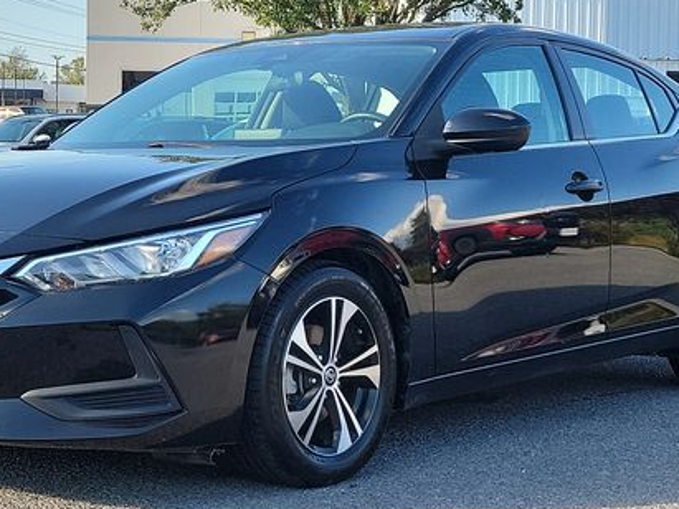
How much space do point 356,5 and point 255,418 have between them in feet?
80.8

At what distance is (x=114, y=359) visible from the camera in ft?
13.4

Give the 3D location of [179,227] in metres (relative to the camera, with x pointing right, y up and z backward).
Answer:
(-0.49, 0.08, -4.20)

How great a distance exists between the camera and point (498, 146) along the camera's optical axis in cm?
506

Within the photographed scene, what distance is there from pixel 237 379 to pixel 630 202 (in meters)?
2.36

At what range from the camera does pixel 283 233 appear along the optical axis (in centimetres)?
438

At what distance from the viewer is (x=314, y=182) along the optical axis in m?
4.56

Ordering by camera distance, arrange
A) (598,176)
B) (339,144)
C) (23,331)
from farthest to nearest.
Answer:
(598,176) → (339,144) → (23,331)

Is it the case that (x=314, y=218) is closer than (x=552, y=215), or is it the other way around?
(x=314, y=218)

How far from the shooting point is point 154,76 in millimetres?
6206

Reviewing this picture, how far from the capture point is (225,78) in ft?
18.9

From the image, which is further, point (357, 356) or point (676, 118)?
point (676, 118)

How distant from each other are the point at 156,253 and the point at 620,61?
10.4 feet

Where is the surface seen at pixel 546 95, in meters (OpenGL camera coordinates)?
(0.86, 0.67, -5.82)

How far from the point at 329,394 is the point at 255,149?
2.96 feet

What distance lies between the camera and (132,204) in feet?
13.8

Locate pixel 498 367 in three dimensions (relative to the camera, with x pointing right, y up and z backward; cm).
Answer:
(60, -43, -526)

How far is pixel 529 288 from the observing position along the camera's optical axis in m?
5.32

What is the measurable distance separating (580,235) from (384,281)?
1141 mm

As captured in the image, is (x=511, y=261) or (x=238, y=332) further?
(x=511, y=261)

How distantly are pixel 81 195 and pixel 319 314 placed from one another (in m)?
0.88

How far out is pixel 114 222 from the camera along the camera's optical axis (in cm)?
415

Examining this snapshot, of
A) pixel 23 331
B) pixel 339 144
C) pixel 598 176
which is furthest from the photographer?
pixel 598 176
